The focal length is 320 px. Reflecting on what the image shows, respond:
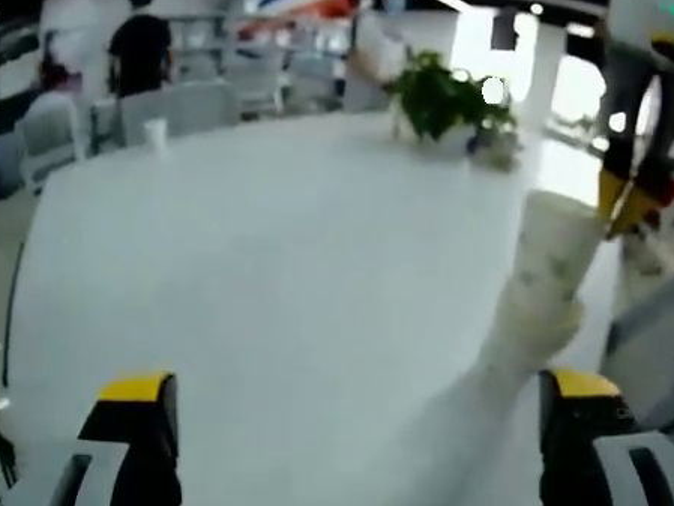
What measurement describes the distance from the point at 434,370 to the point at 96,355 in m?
0.338

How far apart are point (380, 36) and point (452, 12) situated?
4924mm

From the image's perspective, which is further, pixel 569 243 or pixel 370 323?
pixel 370 323

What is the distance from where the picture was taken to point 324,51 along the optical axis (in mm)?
4789

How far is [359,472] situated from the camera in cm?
19.5

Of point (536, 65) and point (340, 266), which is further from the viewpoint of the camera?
point (536, 65)

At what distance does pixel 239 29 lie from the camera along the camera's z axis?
3.962m

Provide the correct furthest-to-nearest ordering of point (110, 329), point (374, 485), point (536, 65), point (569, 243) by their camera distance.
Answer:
point (536, 65)
point (110, 329)
point (374, 485)
point (569, 243)

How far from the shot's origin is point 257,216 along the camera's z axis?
495 millimetres

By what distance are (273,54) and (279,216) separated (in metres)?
5.183

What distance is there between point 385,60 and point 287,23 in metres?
4.230

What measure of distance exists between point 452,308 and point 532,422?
163mm

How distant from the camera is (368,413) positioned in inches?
9.42

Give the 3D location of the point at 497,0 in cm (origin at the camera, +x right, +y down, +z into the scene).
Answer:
(270.6, -429.5, 366.7)

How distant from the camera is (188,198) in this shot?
1.765ft

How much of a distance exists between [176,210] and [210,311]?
0.869 feet

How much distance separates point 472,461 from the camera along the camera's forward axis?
197 mm

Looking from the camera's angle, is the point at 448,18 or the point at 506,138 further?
the point at 448,18

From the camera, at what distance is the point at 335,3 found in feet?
14.961

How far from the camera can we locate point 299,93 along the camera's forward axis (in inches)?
93.10

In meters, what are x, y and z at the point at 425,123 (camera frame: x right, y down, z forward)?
(0.248, -0.363, 0.826)

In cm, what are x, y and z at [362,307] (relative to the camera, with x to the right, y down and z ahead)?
(2.8, 5.9, 34.5)

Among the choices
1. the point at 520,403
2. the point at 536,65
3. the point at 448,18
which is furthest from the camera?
the point at 448,18
